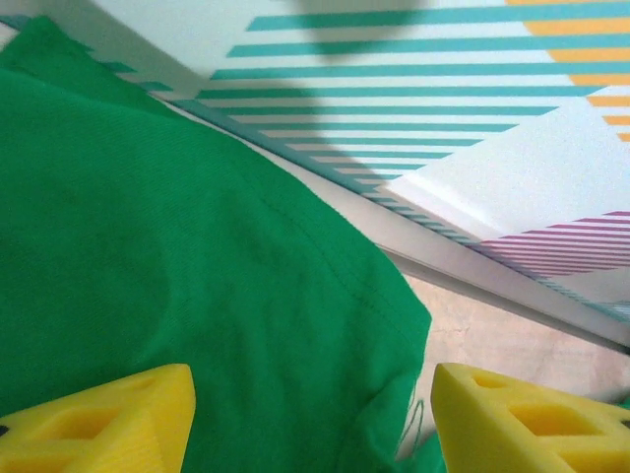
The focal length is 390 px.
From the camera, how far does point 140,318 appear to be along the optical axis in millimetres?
98

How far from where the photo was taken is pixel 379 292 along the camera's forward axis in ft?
0.487

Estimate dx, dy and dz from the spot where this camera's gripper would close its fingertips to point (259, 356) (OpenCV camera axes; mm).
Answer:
(-16, 0, 23)

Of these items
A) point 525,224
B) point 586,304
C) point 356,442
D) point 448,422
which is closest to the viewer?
point 448,422

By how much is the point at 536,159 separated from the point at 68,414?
0.159m

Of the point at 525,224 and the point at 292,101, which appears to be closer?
the point at 292,101

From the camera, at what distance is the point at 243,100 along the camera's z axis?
12.9cm

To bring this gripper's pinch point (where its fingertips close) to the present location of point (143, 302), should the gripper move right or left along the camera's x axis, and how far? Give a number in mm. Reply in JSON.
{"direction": "left", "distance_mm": 44}

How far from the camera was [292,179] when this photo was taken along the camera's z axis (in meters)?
0.138

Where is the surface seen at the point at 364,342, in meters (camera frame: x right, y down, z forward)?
(0.020, 0.038, 0.141)

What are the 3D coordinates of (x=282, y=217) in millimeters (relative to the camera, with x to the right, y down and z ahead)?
(-9, -7, 131)

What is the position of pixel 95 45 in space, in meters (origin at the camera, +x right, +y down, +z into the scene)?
(-0.063, -0.056, 0.112)

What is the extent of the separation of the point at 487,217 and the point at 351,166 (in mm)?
80

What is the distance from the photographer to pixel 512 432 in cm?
6.0

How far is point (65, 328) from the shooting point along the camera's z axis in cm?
9.0

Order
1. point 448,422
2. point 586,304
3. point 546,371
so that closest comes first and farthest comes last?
point 448,422, point 546,371, point 586,304

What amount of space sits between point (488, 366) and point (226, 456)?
0.140 metres

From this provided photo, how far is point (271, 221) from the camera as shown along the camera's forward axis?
128mm

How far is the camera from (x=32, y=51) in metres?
0.101

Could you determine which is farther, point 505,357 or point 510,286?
point 510,286

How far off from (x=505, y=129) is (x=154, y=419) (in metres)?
0.131

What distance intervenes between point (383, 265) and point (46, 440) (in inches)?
4.63

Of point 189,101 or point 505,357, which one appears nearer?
point 189,101

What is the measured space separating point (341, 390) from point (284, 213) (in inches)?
2.50

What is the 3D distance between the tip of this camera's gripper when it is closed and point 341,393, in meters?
0.044

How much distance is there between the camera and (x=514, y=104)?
118mm

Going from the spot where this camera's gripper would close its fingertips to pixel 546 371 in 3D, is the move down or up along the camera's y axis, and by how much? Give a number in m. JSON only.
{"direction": "down", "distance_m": 0.043}
